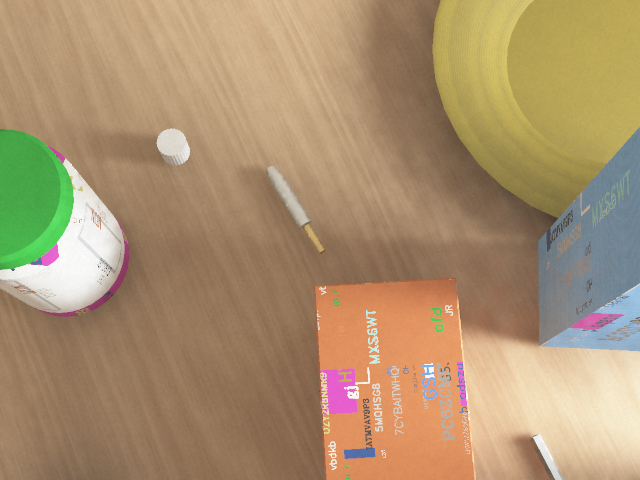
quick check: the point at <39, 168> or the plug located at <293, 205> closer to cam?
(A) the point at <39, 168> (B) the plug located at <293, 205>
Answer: (A)
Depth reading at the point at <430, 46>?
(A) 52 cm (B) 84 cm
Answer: (A)
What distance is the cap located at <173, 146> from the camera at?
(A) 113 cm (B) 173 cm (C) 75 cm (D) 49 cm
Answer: (D)
